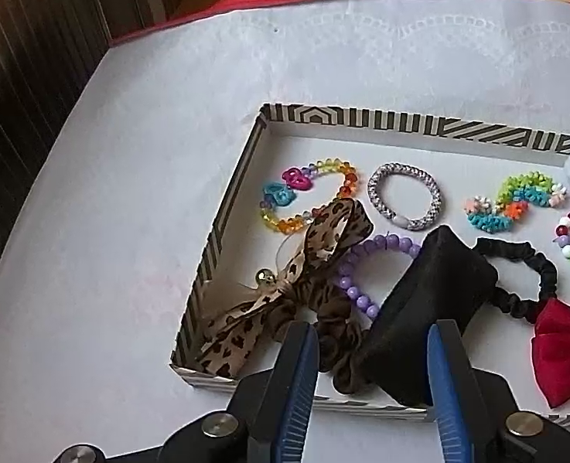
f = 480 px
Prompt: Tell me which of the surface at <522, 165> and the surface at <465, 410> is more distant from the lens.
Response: The surface at <522, 165>, it's more distant.

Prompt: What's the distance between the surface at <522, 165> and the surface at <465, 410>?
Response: Around 33.2 cm, point to point.

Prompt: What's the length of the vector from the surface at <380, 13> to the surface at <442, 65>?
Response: Looks like 8.3 cm.

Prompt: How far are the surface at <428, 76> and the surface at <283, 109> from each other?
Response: Close to 13.2 cm.

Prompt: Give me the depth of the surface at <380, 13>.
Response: I'd estimate 41.4 cm.

